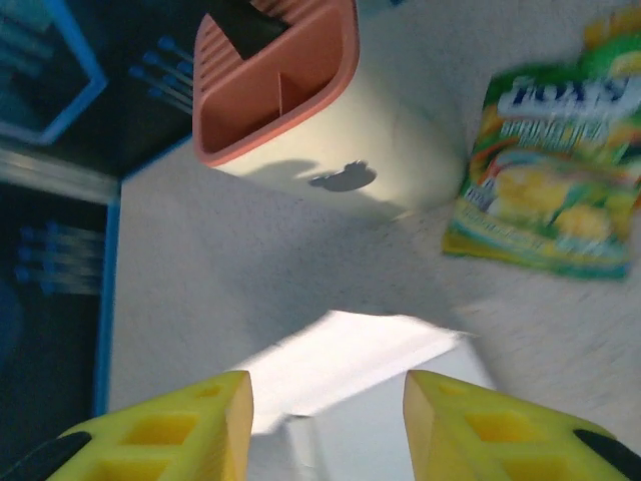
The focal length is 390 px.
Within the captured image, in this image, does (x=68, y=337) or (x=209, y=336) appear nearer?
(x=209, y=336)

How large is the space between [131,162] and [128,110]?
17.5cm

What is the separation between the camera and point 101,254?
2.570ft

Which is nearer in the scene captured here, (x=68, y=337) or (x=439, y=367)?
(x=439, y=367)

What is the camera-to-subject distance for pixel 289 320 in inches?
17.58

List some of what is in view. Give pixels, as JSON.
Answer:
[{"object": "pale lid", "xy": [351, 371]}]

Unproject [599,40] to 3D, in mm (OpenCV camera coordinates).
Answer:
(210, -154, 294)

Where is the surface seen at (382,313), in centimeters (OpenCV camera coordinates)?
(5.8, 6.6, 37.9)

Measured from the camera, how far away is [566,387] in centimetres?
27.9

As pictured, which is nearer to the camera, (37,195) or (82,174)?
(37,195)

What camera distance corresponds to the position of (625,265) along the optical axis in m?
0.254

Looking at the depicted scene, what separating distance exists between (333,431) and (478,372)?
15.8cm

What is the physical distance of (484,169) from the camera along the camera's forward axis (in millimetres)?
315

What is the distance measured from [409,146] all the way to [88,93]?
0.547 meters

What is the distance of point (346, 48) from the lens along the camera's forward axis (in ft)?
0.625

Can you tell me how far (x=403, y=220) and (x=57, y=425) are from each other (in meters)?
0.688

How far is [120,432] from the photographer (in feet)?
0.211

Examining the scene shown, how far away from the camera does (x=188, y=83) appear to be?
57.5 centimetres
